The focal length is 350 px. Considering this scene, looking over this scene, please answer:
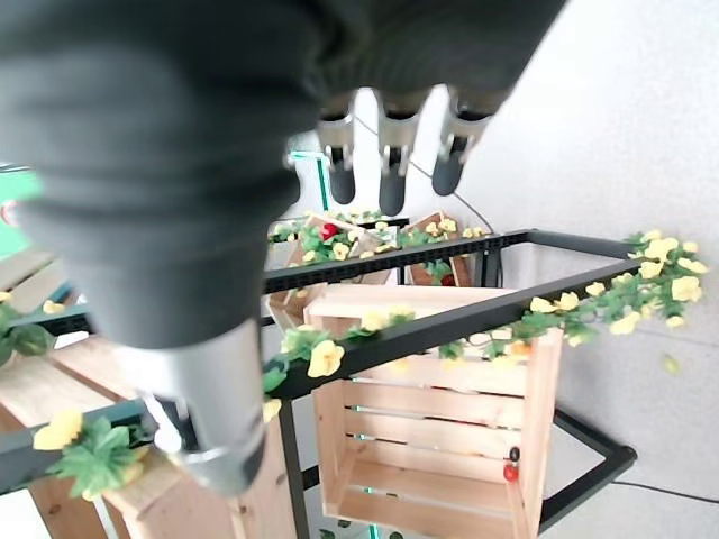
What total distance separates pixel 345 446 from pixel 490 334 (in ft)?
1.751

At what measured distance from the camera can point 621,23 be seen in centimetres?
72.3

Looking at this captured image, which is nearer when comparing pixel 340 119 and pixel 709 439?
pixel 340 119

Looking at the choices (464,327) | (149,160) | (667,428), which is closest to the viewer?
(149,160)

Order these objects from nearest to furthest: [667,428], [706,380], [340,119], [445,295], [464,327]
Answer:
[340,119] < [464,327] < [445,295] < [706,380] < [667,428]

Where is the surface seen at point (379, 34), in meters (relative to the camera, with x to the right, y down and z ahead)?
(0.007, -0.048, 0.067)

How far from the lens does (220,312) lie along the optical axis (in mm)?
65

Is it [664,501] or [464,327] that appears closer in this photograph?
[464,327]

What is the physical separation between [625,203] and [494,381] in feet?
1.646

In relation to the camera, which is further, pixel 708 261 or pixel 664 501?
pixel 664 501

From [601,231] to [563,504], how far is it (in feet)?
2.045

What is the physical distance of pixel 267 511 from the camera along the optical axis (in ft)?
1.166

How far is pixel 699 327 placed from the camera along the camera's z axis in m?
0.724

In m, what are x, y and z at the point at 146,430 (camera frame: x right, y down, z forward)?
(-0.157, 0.116, 0.289)

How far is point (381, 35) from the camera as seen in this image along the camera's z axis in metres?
0.068

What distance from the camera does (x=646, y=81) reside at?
2.323 ft

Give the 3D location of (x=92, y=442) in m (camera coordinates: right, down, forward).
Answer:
(-0.189, 0.119, 0.273)

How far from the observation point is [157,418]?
7.4cm

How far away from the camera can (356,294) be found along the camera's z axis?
67.0 centimetres

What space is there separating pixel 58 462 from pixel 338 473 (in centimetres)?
65.8

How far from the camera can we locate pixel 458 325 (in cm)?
44.8

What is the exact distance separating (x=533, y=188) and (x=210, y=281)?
3.696 ft
